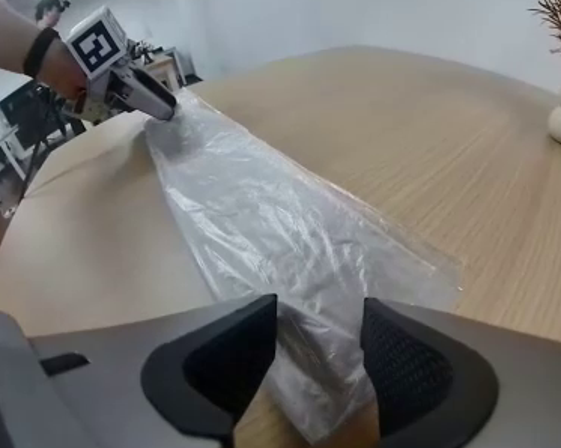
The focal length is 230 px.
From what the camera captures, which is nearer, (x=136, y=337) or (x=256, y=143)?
(x=136, y=337)

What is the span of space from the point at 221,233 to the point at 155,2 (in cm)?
537.4

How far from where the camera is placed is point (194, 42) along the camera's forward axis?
247.4cm

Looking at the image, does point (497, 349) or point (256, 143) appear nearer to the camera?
point (497, 349)

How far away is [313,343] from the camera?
10.8cm

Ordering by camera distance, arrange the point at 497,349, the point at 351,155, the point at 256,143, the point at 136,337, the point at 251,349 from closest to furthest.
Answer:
the point at 497,349 < the point at 136,337 < the point at 251,349 < the point at 351,155 < the point at 256,143

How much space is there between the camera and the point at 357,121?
24.2 cm

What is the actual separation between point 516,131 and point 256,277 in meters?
0.336

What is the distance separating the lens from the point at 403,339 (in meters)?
0.071

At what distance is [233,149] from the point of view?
233 millimetres

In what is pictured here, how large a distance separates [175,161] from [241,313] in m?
0.215

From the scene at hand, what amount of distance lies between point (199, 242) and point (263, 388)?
0.342 ft

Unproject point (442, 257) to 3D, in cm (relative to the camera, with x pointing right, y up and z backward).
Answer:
(9.6, -2.4, -11.7)

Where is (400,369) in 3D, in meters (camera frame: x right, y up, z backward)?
(0.042, -0.056, -0.073)

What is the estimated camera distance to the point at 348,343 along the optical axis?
0.104 m

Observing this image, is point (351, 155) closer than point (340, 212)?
No

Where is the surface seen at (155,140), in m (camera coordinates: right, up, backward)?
(-0.187, 0.115, -0.307)

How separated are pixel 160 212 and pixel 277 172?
110 mm

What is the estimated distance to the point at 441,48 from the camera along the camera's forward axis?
1.386 feet

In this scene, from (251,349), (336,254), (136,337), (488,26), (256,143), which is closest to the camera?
(136,337)

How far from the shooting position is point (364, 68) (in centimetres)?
40.3

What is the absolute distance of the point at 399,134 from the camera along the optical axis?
0.210 metres

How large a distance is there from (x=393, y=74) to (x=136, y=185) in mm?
479
